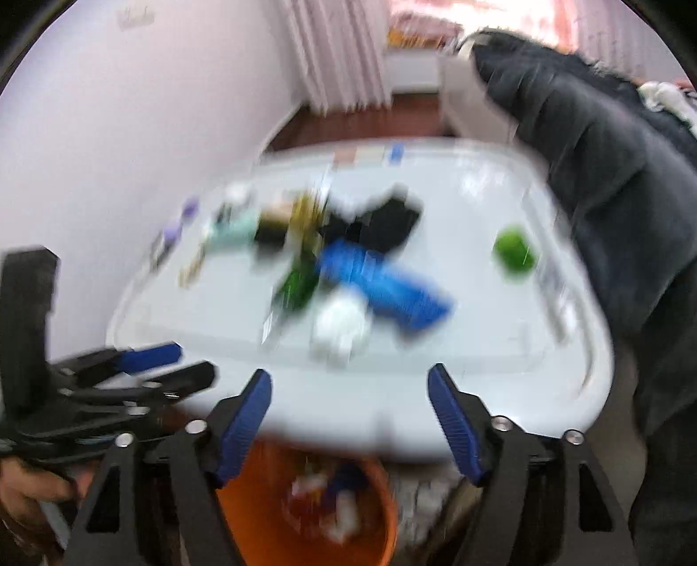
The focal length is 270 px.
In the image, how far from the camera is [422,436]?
6.82 inches

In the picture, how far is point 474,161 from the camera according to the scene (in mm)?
380

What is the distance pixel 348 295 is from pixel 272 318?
0.295ft

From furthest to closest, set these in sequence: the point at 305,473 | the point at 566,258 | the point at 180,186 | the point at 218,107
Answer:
1. the point at 218,107
2. the point at 180,186
3. the point at 305,473
4. the point at 566,258

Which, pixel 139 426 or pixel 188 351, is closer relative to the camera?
pixel 139 426

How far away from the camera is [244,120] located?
1.077 m

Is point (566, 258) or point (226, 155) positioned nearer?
point (566, 258)

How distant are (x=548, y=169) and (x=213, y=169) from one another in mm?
1062

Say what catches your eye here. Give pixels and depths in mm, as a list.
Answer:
- orange bin (312, 518): 335 mm
- table (458, 350): 210 mm
- paper ball (341, 326): 217 mm

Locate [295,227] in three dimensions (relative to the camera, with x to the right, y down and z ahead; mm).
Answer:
(-58, -61, 291)

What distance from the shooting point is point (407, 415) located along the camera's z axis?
18.6cm

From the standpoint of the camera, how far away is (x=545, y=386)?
0.169 metres

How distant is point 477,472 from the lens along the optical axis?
55 millimetres

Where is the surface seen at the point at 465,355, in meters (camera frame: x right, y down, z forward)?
(0.098, 0.059, 0.206)

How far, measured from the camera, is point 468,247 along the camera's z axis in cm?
27.6

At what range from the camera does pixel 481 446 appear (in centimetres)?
6.3

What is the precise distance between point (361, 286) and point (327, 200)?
0.199 metres

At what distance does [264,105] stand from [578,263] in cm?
160.1
